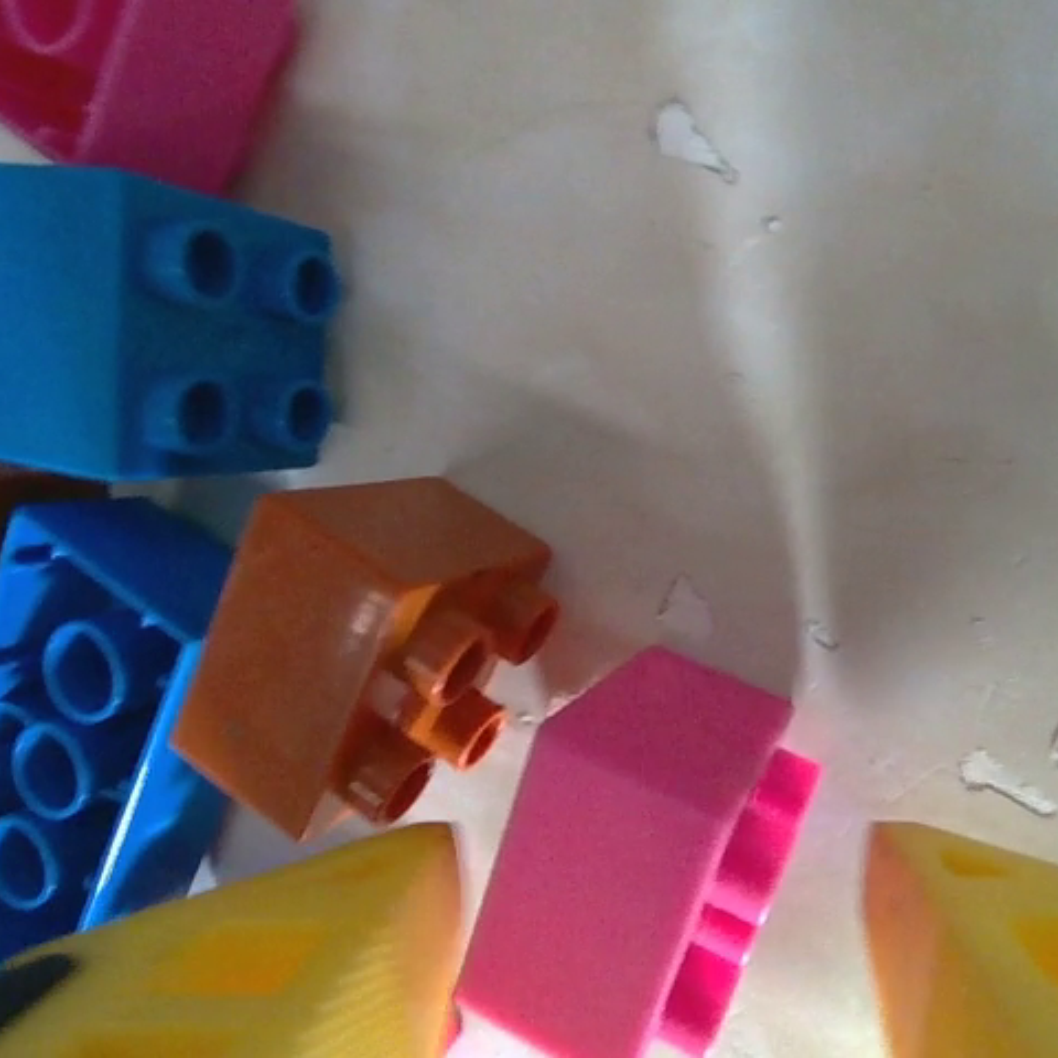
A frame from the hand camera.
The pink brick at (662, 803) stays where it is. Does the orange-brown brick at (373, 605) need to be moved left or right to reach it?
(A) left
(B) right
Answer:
(B)
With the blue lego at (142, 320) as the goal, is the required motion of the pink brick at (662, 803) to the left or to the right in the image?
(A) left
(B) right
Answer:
(A)
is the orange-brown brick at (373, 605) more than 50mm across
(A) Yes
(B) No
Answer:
(B)
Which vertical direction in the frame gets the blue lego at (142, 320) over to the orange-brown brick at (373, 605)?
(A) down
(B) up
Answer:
(A)
